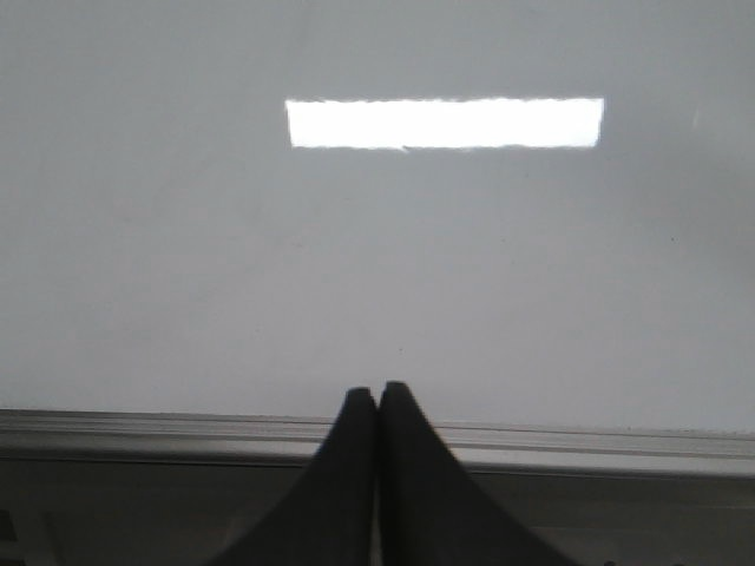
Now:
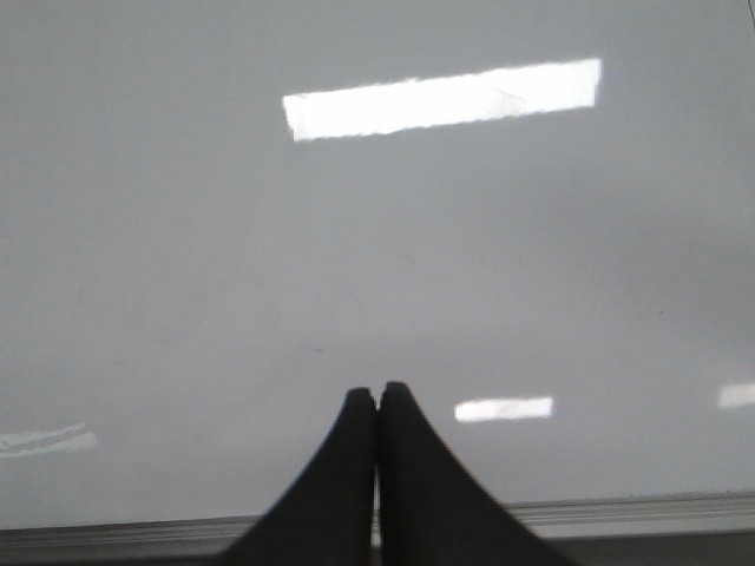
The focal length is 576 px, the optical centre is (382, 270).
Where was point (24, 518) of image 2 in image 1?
out of view
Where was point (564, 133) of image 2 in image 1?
[584, 55]
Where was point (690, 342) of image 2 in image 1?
[699, 278]
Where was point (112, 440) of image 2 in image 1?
[57, 321]
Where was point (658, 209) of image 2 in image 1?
[676, 140]
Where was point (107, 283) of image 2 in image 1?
[77, 155]
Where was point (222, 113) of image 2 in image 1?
out of view
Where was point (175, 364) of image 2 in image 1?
[139, 247]
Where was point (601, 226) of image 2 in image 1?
[614, 152]
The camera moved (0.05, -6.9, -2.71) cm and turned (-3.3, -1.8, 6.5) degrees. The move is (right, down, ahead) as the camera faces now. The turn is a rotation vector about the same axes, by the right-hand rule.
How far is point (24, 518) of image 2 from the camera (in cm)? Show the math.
In image 1: out of view, so can't triangulate
Depth by eye: about 32.2 cm
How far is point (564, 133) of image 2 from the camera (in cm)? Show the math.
In image 1: (584, 55)
Lens distortion: small
Corrected for the turn = (584, 55) rotated by (3.3, 1.8, -6.5) degrees = (581, -10)
Parallax in y = -10 - 133 = -143 px
Pixels from centre = -10 - 270 = -280 px
Depth = (focal length * move down - pixels from centre * move ahead) / parallax = (576 * (-6.9) - (-280) * (-2.71)) / (-143) = (-3974.4 - 758.8) / (-143) = -4733.2 / (-143) = 33.1 cm
